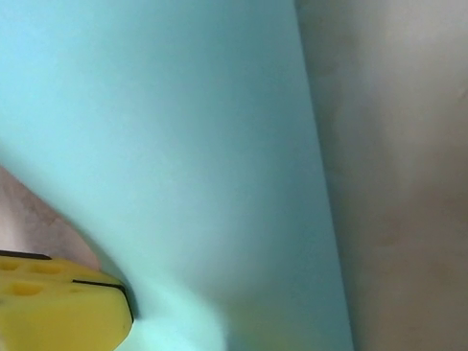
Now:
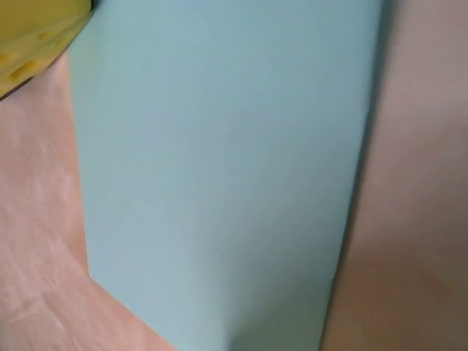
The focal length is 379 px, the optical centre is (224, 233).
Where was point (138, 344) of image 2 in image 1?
out of view
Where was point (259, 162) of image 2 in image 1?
out of view
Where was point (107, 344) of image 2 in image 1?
out of view
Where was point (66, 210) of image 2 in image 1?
out of view
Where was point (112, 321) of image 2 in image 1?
out of view
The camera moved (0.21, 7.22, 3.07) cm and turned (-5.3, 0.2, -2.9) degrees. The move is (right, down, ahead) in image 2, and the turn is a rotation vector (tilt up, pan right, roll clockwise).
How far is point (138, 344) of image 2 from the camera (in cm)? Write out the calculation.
Same point in image 1: out of view, so can't triangulate
Depth by eye ≈ 13.0 cm
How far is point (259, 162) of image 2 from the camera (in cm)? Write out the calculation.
Same point in image 1: out of view, so can't triangulate
Depth by eye ≈ 7.1 cm
